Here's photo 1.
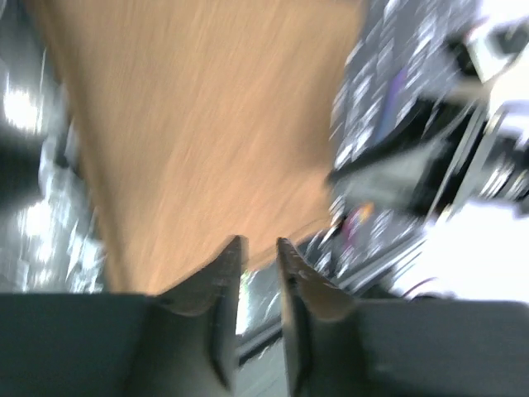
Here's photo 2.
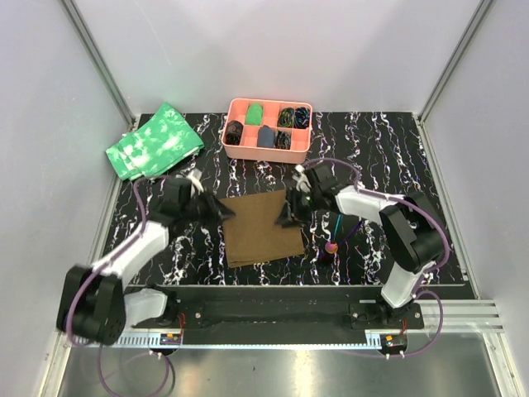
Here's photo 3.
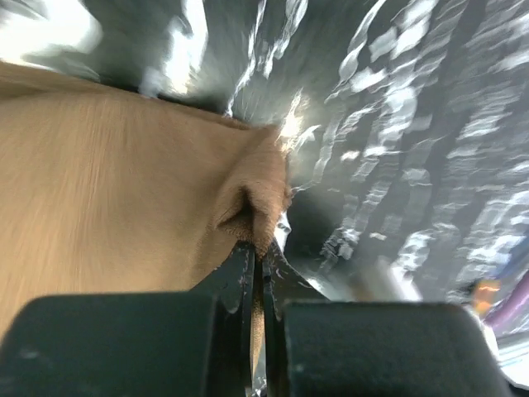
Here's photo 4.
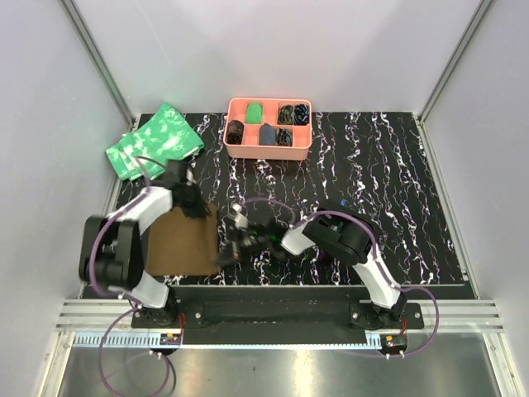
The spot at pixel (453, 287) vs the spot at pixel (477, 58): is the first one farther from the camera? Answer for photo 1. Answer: Yes.
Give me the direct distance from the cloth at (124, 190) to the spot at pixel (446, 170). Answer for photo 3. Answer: About 244 millimetres.
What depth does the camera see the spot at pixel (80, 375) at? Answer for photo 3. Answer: Roughly 29 millimetres.
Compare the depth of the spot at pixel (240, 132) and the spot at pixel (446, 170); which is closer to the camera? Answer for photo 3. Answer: Should be the spot at pixel (240, 132).
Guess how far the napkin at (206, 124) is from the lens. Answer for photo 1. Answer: Around 223 millimetres.
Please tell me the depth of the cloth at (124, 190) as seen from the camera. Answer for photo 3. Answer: About 150 millimetres from the camera.
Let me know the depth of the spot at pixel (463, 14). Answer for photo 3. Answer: It's about 195 millimetres away.
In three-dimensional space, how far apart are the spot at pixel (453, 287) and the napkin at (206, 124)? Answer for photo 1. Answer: About 808 millimetres.
